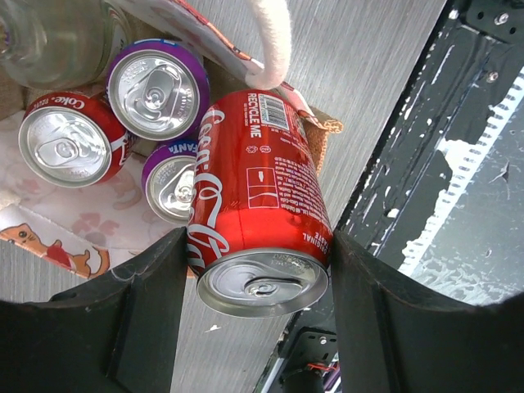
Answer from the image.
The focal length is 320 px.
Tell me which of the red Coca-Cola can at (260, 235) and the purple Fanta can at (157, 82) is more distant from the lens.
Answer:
The purple Fanta can, it's more distant.
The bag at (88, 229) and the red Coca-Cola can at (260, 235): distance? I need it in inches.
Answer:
Estimated: 6.9 in.
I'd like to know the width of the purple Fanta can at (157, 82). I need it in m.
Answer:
I'd put it at 0.061 m.
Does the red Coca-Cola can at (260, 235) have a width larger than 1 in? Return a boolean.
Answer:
True
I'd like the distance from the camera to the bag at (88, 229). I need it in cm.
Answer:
23.5 cm, roughly.
